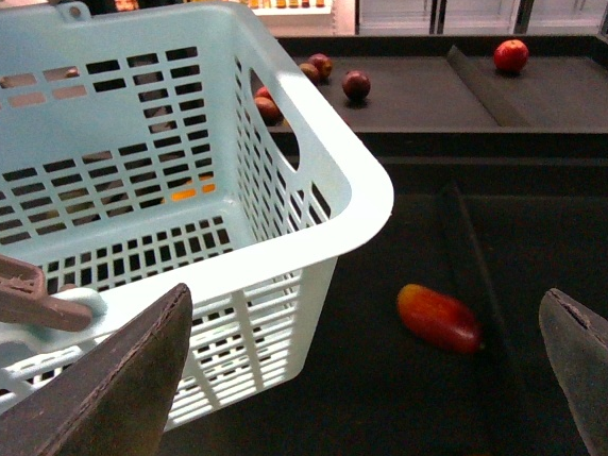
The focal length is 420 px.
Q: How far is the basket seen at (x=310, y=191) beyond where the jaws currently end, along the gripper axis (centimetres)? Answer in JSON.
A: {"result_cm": 13.5}
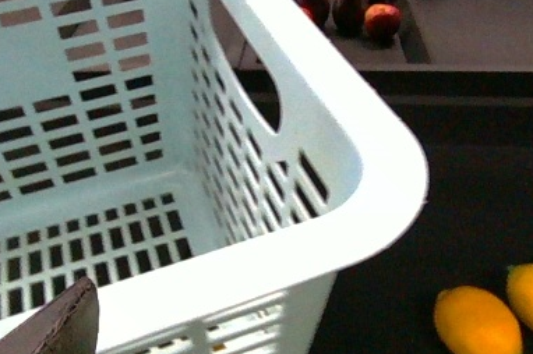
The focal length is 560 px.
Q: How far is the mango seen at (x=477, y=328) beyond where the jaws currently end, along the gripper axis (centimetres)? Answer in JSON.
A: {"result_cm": 26.7}
